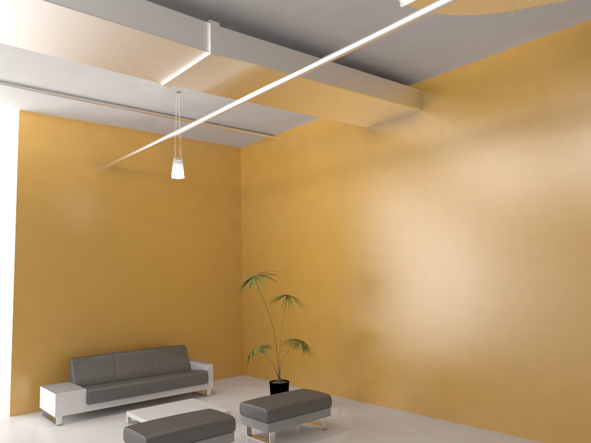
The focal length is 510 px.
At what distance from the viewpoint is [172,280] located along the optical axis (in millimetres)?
9111

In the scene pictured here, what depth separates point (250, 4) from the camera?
4.94m

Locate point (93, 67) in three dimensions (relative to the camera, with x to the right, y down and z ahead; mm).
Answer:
(-2485, -1897, 6289)

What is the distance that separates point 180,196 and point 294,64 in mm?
4551

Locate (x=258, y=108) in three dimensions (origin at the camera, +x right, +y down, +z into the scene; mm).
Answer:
(-572, -1769, 7981)

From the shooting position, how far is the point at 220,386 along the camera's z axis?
8957 mm

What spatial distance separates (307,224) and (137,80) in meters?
3.57

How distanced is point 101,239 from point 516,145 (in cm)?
634

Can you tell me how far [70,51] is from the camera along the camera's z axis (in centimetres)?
478

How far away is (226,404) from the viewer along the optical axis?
7672 mm

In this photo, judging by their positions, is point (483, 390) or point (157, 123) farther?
point (157, 123)

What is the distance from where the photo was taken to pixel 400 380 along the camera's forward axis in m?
7.08

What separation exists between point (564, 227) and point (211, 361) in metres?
6.45

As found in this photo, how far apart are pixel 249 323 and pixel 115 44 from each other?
6.36 meters

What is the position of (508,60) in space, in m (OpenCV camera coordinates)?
(2.54, -1.92, 6.10)

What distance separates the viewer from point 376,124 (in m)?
7.64

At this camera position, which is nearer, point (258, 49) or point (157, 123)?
point (258, 49)

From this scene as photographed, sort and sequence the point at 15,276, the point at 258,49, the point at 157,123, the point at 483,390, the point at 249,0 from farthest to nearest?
the point at 157,123
the point at 15,276
the point at 483,390
the point at 258,49
the point at 249,0

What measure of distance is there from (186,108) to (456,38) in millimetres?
4096

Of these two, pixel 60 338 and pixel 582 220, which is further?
pixel 60 338

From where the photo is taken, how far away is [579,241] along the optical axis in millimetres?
5400

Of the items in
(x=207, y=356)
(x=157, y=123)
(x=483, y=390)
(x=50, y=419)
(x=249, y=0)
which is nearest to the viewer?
(x=249, y=0)

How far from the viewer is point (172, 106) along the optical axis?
307 inches
